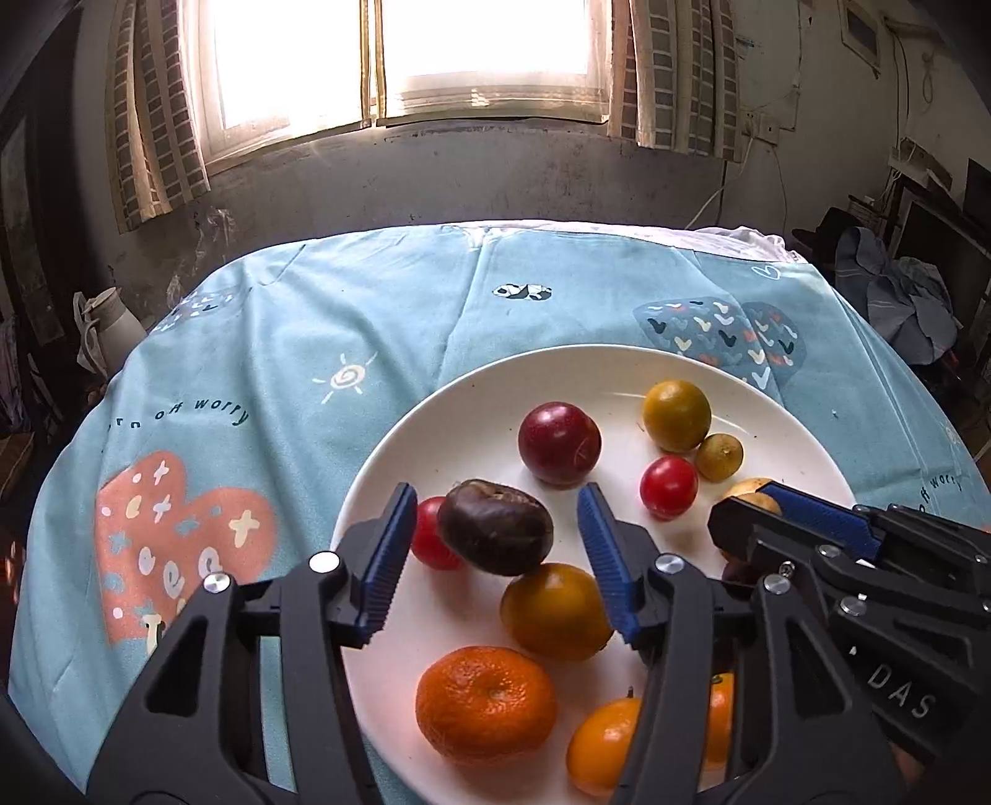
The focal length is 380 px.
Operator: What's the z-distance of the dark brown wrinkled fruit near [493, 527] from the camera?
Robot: 11.4 cm.
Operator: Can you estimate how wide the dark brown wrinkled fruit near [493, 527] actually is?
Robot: 3.9 cm.
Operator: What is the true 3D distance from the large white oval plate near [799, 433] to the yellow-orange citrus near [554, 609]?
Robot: 17.5 cm.
